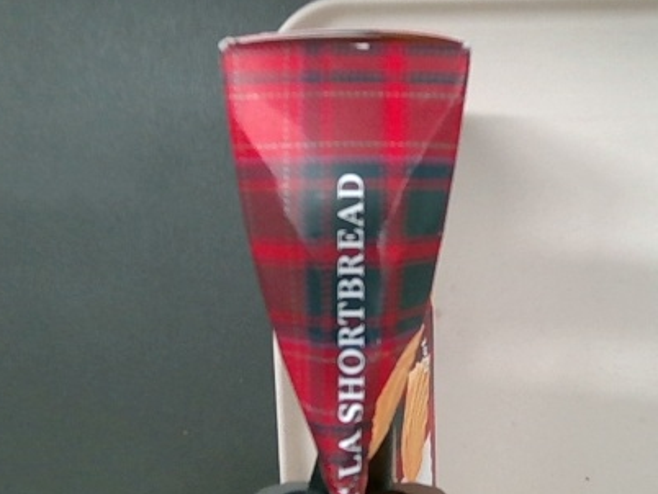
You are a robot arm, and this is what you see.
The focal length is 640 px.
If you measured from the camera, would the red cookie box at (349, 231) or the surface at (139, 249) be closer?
The red cookie box at (349, 231).
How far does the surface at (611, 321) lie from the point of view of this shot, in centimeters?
25.8 cm.
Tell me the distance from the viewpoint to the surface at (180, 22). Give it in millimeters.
269 mm.
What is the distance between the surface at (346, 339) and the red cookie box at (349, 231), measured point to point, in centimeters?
1.9 cm.
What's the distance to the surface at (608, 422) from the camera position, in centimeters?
26.3 cm.
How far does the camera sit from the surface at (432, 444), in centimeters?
26.6 cm.
